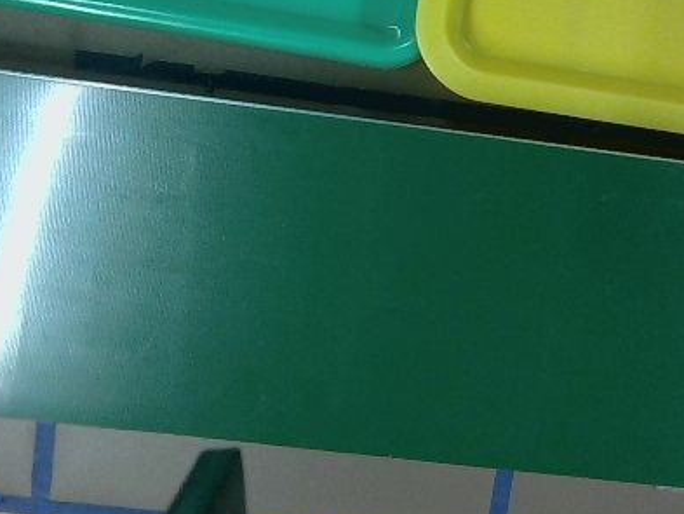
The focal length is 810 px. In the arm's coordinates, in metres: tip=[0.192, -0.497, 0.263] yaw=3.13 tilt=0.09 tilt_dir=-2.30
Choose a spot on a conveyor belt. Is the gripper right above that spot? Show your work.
Conveyor belt: at (388, 276)
Where the gripper would land: (428, 281)
Offset right in the image ~ -0.017 m
Offset up in the image ~ 0.003 m
Image right, in the arm's axes = (cos(yaw), sin(yaw)) = (cos(3.13), sin(3.13)) = (-1.000, 0.012)
Image up, in the arm's axes = (-sin(yaw), cos(yaw)) = (-0.012, -1.000)
Move = offset right * image right + offset up * image up = -0.017 * (-1.000, 0.012) + 0.003 * (-0.012, -1.000) = (0.017, -0.003) m
Target = tip + move = (0.192, -0.497) + (0.017, -0.003) = (0.209, -0.500) m
Distance to move = sqrt(0.017**2 + (-0.003)**2) = 0.017 m
Lined up (within 0.02 m)? 0.017 < 0.02, so yes
